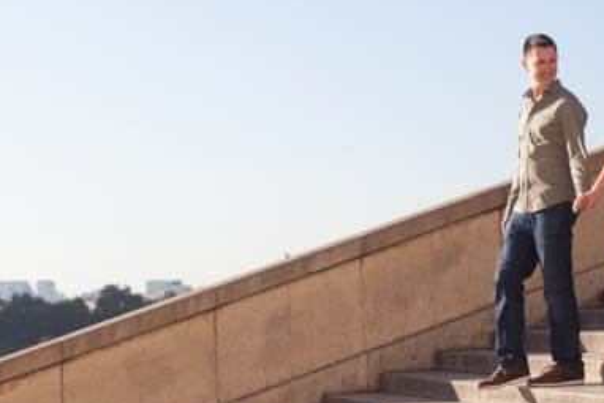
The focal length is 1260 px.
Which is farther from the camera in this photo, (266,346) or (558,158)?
(266,346)

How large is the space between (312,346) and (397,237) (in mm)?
937

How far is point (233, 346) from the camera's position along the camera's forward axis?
8.23 meters

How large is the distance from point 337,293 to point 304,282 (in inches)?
9.3

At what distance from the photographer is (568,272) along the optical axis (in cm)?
646

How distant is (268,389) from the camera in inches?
325

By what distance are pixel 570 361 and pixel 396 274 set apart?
214 centimetres

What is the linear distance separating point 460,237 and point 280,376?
5.11 feet

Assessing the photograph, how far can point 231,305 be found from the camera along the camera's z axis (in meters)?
8.30

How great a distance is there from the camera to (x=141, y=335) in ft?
26.7

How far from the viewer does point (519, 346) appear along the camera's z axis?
22.1 ft

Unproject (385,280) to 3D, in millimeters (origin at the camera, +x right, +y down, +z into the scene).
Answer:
(555, 527, 8475)

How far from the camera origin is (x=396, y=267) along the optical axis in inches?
334

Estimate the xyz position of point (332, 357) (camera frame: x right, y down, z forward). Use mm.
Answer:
(203, 1030, 8372)

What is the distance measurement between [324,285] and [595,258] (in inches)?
73.5

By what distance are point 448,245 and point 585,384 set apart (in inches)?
89.4

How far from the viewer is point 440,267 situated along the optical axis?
8.57 m

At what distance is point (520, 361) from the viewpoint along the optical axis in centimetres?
674

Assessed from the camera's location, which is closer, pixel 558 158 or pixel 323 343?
pixel 558 158

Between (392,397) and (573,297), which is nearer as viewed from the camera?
(573,297)

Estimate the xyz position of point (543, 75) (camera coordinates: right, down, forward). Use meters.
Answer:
(1.27, -0.67, 6.63)
